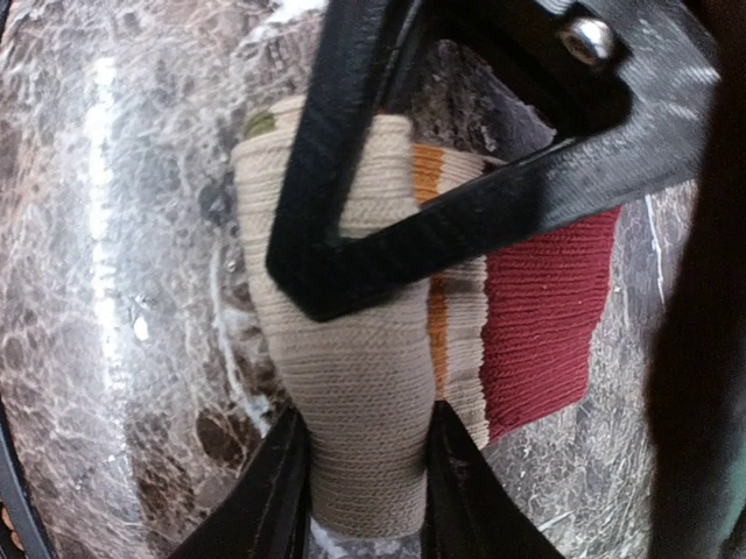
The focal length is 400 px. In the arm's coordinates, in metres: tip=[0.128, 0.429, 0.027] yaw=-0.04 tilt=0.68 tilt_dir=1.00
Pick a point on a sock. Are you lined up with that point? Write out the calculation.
Sock: at (356, 396)
Going straight down, the gripper lands at: (366, 422)
Gap right in the image ≈ -0.005 m
Gap up in the image ≈ 0.009 m
Image right, in the arm's axes = (cos(yaw), sin(yaw)) = (cos(-0.04), sin(-0.04)) = (0.999, -0.040)
Image up, in the arm's axes = (-sin(yaw), cos(yaw)) = (0.040, 0.999)
Move = gap right × image right + gap up × image up = -0.005 × (0.999, -0.040) + 0.009 × (0.040, 0.999) = (-0.005, 0.009) m
Target = tip + move = (0.128, 0.429) + (-0.005, 0.009) = (0.123, 0.438) m
Distance to move = √((-0.005)² + 0.009²) = 0.010 m
Lined up (within 0.02 m)? 0.010 < 0.02, so yes
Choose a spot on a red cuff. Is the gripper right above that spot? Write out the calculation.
Red cuff: at (542, 315)
Going straight down, the gripper lands at: (366, 422)
Gap right in the image ≈ 0.052 m
Gap up in the image ≈ 0.020 m
Image right, in the arm's axes = (cos(yaw), sin(yaw)) = (cos(-0.04), sin(-0.04)) = (0.999, -0.040)
Image up, in the arm's axes = (-sin(yaw), cos(yaw)) = (0.040, 0.999)
Move = gap right × image right + gap up × image up = 0.052 × (0.999, -0.040) + 0.020 × (0.040, 0.999) = (0.053, 0.018) m
Target = tip + move = (0.128, 0.429) + (0.053, 0.018) = (0.181, 0.447) m
Distance to move = √(0.053² + 0.018²) = 0.056 m
Lined up (within 0.02 m)? 0.056 ≥ 0.02, so no
